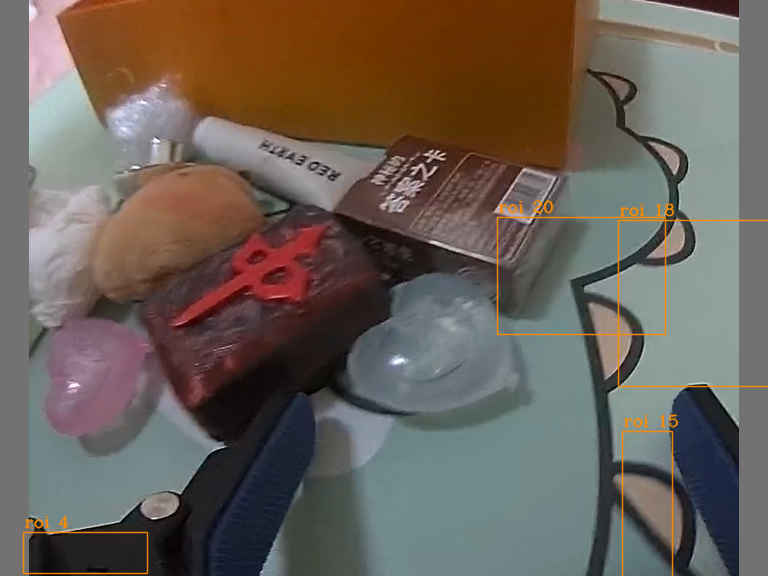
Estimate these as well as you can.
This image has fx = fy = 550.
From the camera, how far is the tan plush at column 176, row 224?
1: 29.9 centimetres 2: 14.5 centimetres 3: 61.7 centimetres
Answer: 2
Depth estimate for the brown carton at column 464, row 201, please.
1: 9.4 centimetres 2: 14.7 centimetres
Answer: 2
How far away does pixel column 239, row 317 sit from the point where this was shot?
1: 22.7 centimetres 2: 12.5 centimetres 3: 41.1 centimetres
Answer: 2
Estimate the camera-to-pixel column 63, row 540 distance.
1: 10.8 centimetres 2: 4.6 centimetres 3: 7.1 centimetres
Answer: 3
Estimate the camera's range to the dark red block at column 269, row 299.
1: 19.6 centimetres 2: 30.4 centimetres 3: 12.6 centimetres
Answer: 3
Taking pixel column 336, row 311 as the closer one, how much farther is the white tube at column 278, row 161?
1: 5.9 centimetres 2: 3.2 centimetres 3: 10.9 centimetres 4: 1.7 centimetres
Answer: 1
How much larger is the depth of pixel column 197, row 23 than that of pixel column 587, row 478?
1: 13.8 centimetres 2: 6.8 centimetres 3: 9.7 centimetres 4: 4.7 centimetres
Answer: 2
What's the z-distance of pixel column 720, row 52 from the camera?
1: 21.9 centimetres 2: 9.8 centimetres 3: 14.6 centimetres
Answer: 1
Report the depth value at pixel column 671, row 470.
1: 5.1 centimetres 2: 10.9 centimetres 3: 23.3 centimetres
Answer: 2
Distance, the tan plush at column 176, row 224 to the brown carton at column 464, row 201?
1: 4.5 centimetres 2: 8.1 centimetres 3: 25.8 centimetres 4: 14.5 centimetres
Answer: 2
